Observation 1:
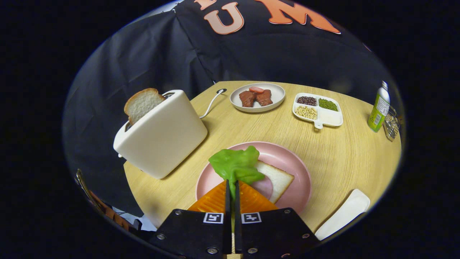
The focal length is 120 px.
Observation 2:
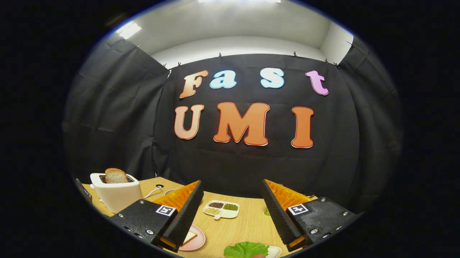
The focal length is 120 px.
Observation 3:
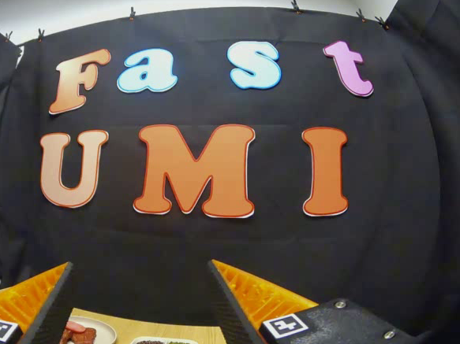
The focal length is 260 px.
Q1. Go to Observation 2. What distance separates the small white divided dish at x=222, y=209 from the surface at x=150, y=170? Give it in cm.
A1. They're about 94 centimetres apart.

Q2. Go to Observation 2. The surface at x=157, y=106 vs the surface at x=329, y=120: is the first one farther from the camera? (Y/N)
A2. Y.

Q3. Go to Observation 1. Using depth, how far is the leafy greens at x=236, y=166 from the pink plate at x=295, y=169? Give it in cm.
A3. The distance is about 12 centimetres.

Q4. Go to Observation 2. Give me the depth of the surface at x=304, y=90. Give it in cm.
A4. The surface at x=304, y=90 sits about 72 centimetres away.

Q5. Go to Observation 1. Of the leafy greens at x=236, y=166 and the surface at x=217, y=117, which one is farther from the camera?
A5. Probably the surface at x=217, y=117.

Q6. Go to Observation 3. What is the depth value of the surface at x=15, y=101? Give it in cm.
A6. Roughly 90 centimetres.

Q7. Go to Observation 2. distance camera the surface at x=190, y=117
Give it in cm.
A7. The depth is 96 centimetres.

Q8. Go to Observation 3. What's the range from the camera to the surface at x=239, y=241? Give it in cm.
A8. Depth: 76 centimetres.

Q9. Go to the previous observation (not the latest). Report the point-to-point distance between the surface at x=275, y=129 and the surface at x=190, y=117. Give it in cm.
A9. Close to 69 centimetres.

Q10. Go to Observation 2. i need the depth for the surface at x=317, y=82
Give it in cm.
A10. It's about 70 centimetres away.

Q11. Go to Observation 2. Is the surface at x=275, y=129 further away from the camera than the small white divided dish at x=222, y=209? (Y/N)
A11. Y.

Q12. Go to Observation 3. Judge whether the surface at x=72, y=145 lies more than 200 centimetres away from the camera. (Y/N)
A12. N.

